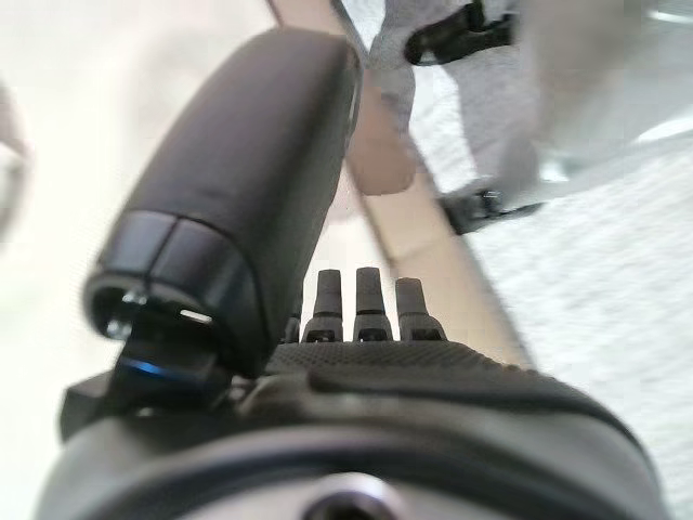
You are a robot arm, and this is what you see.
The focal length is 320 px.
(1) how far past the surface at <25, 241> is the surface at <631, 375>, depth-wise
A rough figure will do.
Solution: It's 219 mm deeper.
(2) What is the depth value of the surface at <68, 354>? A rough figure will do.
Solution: Close to 284 mm.
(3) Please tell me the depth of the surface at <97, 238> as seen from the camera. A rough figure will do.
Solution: Somewhere near 293 mm.
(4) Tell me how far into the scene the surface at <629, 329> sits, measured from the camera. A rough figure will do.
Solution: Estimated at 483 mm.
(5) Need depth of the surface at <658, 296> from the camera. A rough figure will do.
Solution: Somewhere near 471 mm.
